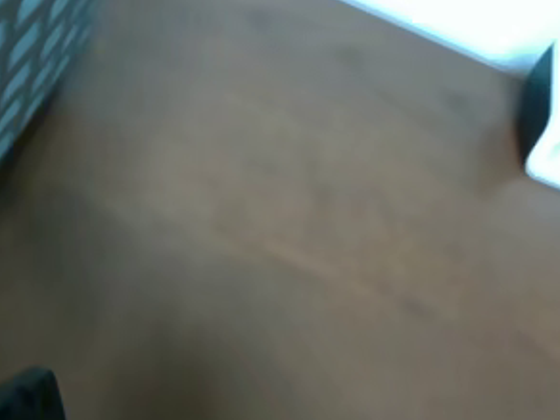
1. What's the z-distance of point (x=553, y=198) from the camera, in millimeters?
518
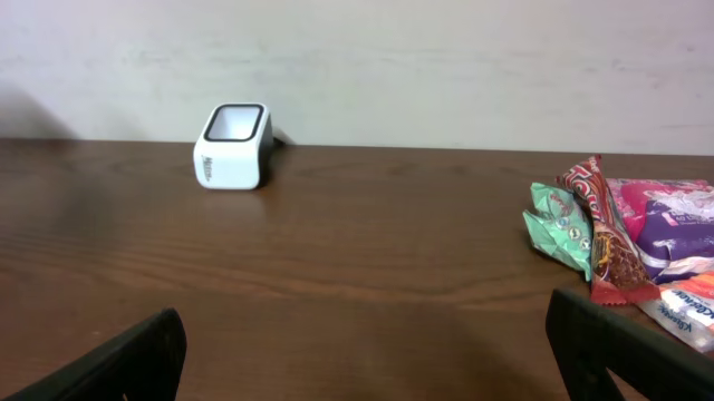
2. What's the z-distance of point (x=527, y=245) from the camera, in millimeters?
389
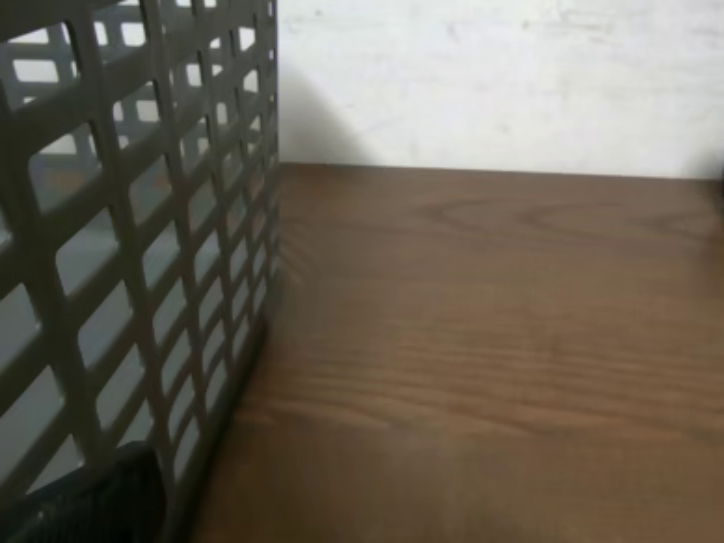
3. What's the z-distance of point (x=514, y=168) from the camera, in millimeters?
585
